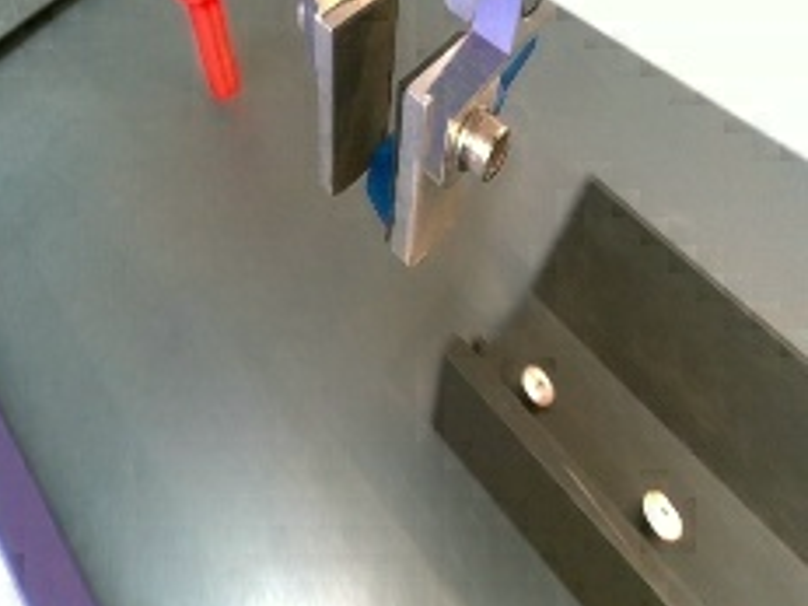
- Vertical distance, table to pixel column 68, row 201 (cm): 0.0
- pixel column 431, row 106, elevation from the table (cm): 11.6
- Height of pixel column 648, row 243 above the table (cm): 3.5
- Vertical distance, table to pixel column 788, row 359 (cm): 3.6
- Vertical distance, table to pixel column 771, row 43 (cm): 15.7
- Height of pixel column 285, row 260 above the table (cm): 0.0
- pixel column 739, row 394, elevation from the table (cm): 2.4
